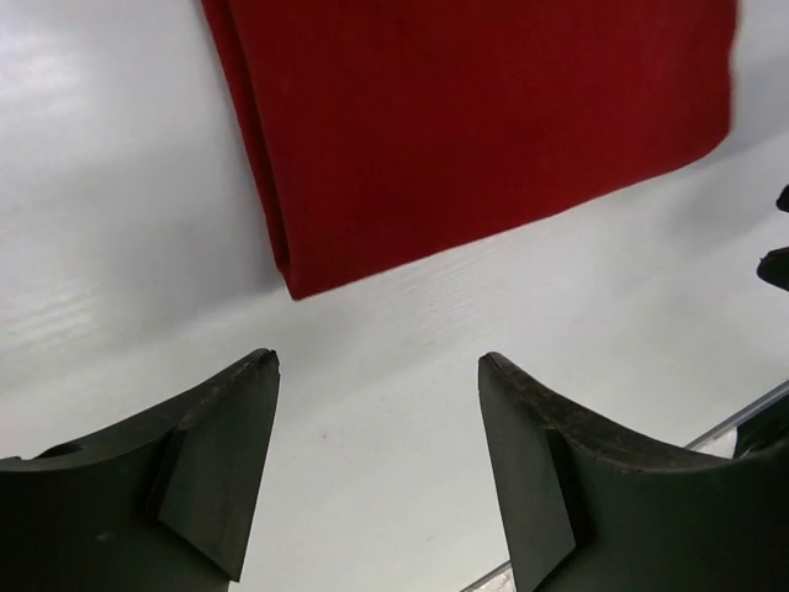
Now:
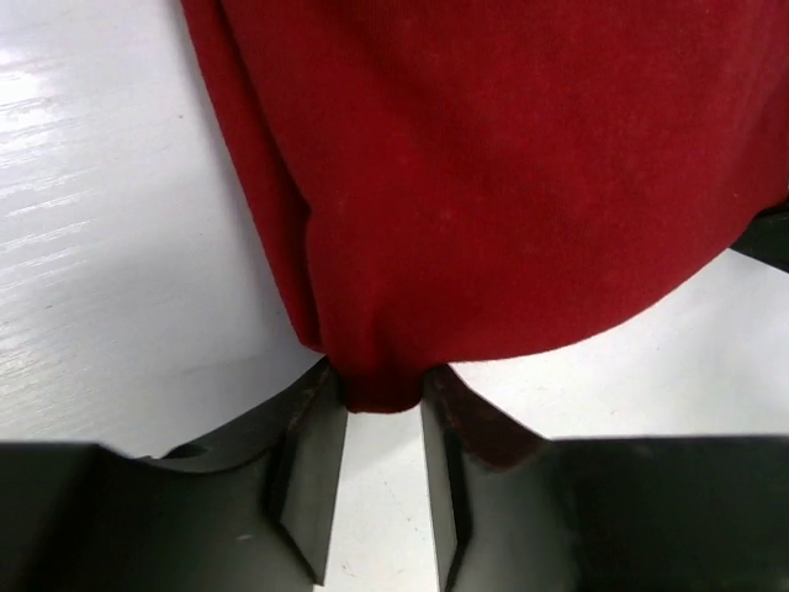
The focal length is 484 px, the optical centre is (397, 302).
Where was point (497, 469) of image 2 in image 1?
on the gripper
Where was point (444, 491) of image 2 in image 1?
on the gripper
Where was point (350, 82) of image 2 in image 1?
out of view
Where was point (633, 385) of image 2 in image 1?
[592, 299]
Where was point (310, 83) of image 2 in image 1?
out of view
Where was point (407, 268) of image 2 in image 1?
[374, 155]
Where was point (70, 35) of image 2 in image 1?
out of view
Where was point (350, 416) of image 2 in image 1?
on the gripper
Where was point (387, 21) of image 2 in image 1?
out of view
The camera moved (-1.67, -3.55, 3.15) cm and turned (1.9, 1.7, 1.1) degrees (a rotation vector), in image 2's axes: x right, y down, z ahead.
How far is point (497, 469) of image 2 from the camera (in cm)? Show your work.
Match in image 1: it moves with the camera, so can't triangulate
Estimated depth ≈ 3.3 cm
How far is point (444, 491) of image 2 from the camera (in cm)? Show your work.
Match in image 1: it moves with the camera, so can't triangulate
Estimated depth ≈ 3.2 cm
